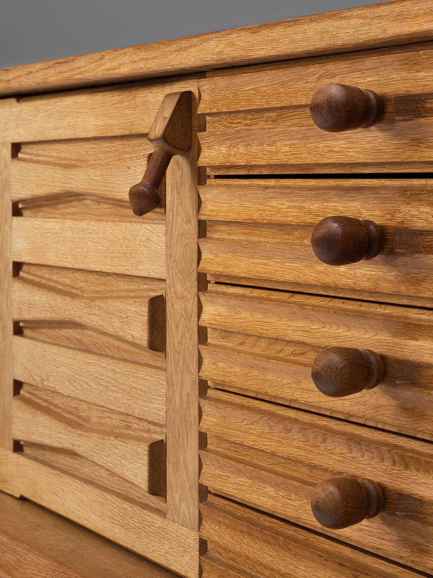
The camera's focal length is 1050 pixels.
Estimate the horizontal wooden slat at (91, 245)'s real width, not how big it looks in the image. In millimetres, please.

56 mm.

How far does the camera sit from the vertical wooden post at (183, 341)? In millimetres, please.

1176 mm.

the round wooden knob at (345, 240) broader than 90 mm

No.

How much does the recessed wooden handle block at (165, 149) measure along its longest side? In millimetres, please.

143 mm.

28 mm wide hole, the recessed wooden handle block at (165, 149) pass or not

No.

Can you estimate how far the vertical wooden post at (183, 341) is from the round wooden knob at (345, 240)? In millimetres, please.

294 mm.

how long is the vertical wooden post at (183, 341)
In millimetres, please.

441 mm.

